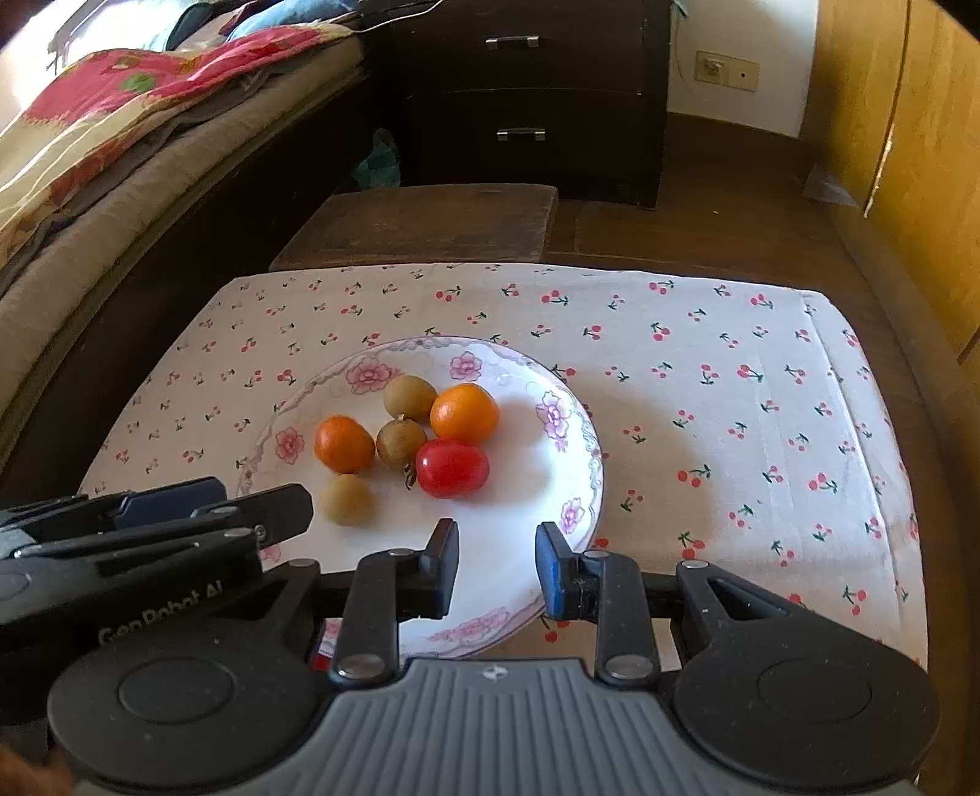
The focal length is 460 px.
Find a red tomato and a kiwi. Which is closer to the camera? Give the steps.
Red tomato: pixel (451, 468), depth: about 21.4 cm
Kiwi: pixel (410, 396), depth: about 24.4 cm
Compare the depths: 21.4 < 24.4
Closer: red tomato
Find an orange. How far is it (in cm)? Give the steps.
Position in the image: (464, 413)
Edge pixels: (432, 405), (498, 419)
Size in pixels = sqrt((498 - 432)^2 + (419 - 405)^2) = 67 px
Real size: about 3.5 cm
Distance from the camera = focal length * real size / size in pixels = 460 * 3.5 / 67 = 24.0 cm
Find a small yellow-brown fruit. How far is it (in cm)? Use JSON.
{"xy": [348, 501], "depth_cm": 21.2}
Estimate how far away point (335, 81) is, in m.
0.589
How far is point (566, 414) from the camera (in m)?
0.227
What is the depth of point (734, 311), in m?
0.295
